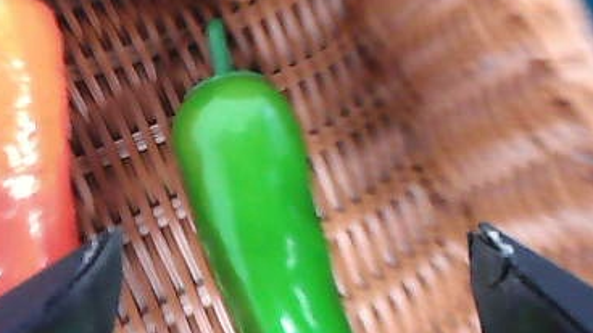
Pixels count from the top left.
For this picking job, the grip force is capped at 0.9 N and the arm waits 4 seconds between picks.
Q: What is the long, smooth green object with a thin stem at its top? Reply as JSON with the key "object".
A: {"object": "green pepper"}
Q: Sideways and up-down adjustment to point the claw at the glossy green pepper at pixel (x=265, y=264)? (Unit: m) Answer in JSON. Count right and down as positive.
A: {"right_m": -0.008, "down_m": 0.026}
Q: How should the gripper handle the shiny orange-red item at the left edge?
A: Close on it gently and firmly enough that its smooth surface doesn't slip, without squashing it.
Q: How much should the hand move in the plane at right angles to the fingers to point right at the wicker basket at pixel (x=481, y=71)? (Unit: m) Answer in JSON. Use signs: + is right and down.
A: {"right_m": 0.047, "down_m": -0.014}
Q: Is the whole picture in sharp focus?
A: No, it looks soft overall, and the right side is especially blurry.
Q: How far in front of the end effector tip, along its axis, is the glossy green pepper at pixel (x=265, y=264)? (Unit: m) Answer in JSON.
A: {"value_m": 0.036}
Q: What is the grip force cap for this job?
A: 0.9 N
